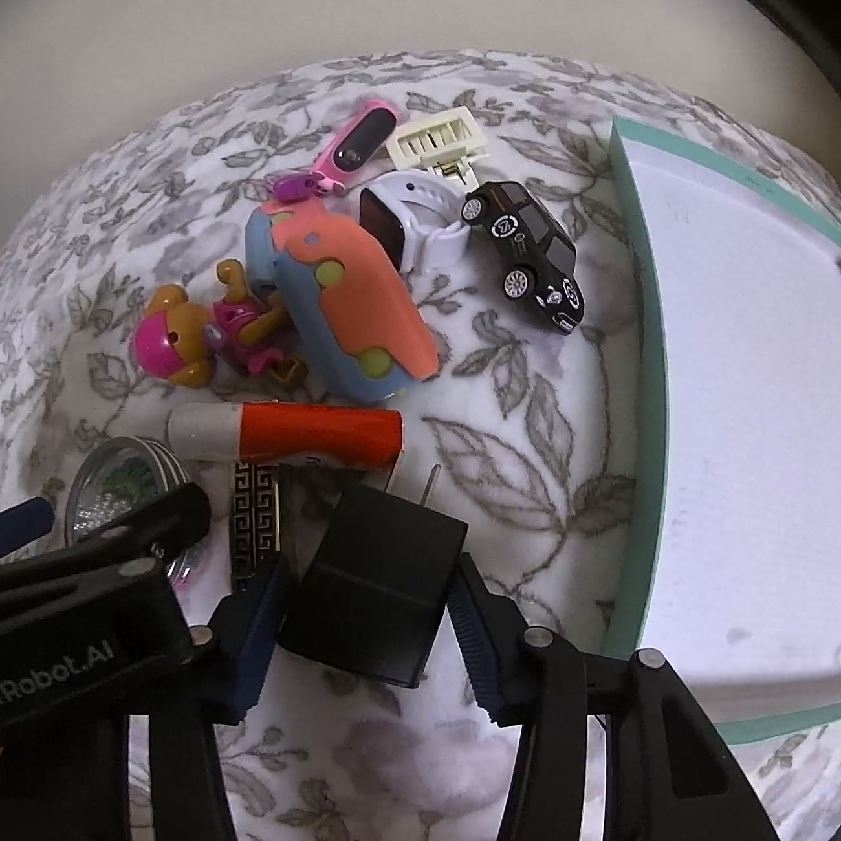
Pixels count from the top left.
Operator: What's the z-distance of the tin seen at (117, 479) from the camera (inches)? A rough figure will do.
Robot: about 5 in
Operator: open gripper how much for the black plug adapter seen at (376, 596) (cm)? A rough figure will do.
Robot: about 4 cm
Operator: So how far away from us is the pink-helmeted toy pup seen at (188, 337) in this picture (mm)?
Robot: about 152 mm
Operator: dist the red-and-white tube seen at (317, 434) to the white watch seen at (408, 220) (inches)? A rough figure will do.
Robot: about 4 in
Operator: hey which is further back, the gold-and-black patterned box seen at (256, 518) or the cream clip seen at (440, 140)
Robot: the cream clip
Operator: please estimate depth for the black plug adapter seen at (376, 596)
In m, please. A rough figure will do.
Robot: about 0.10 m
